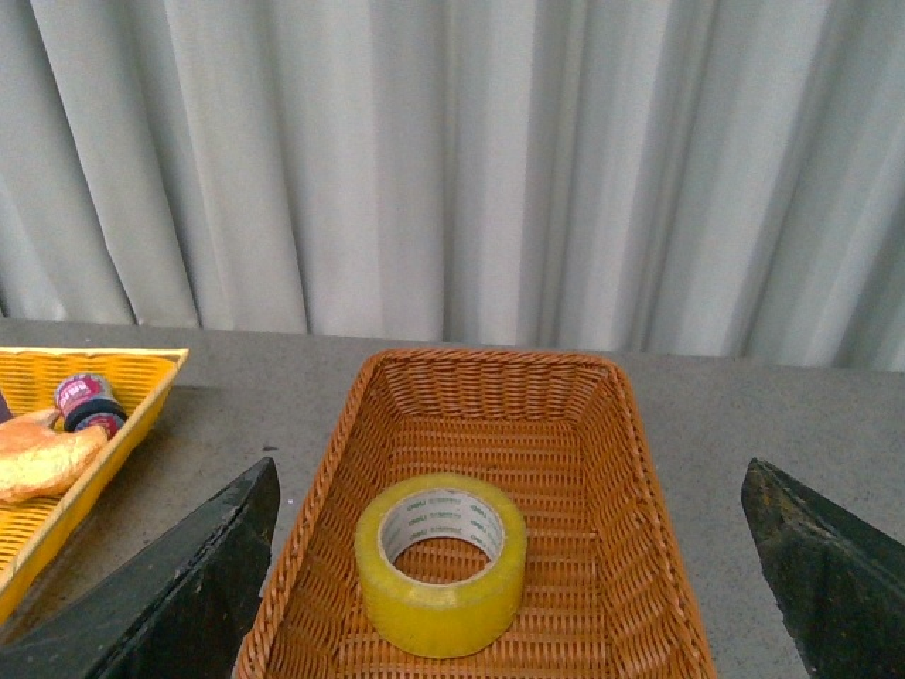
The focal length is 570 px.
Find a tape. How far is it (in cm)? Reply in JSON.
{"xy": [434, 621], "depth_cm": 32.4}
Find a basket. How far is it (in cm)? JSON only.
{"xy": [542, 425], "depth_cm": 53.6}
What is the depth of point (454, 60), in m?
0.555
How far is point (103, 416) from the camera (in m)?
0.485
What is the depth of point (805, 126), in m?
0.552
